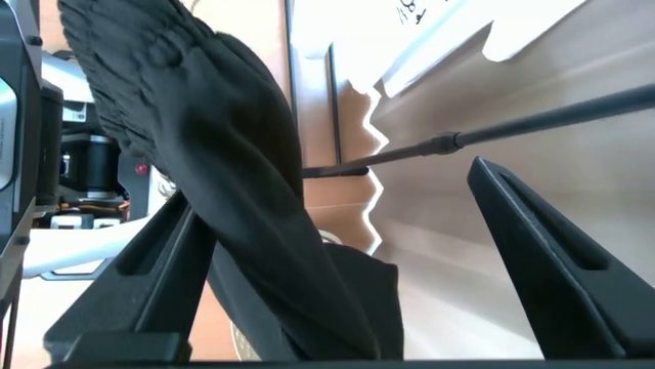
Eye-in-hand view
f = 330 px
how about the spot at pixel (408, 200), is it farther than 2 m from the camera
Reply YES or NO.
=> NO.
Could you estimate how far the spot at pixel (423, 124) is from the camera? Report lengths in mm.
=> The spot at pixel (423, 124) has a depth from the camera of 961 mm.
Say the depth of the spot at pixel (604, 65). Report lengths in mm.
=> The estimated depth of the spot at pixel (604, 65) from the camera is 454 mm.
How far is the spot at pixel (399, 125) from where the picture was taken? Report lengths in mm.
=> Along the camera's viewing axis, the spot at pixel (399, 125) is 1110 mm out.
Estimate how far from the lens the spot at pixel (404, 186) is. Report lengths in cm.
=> The camera is separated from the spot at pixel (404, 186) by 109.6 cm.
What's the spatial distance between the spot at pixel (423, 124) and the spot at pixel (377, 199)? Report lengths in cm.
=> The spot at pixel (423, 124) and the spot at pixel (377, 199) sit about 44.0 cm from each other.
